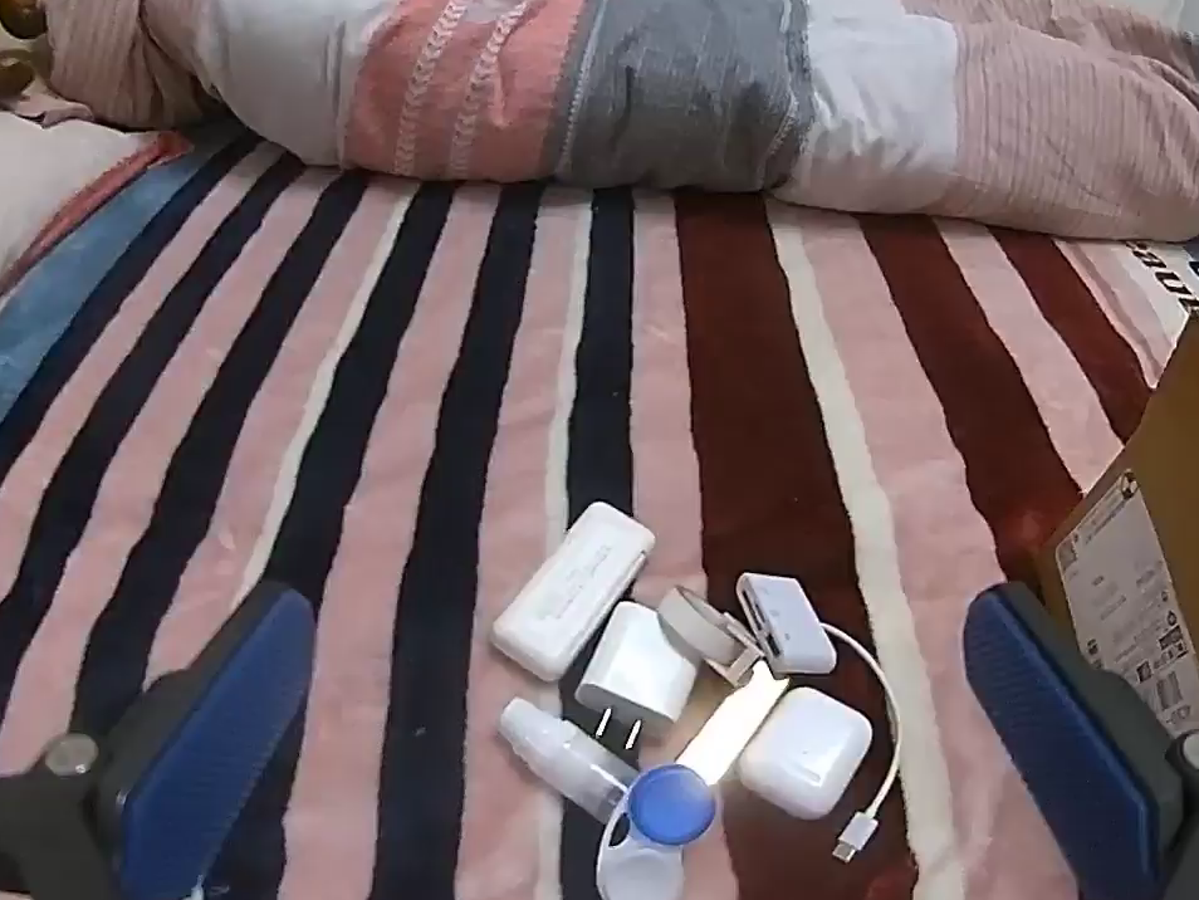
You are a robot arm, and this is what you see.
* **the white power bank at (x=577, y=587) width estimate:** 1.4 in
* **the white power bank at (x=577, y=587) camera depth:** 12.5 in
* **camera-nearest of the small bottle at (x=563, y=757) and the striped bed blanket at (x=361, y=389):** the small bottle
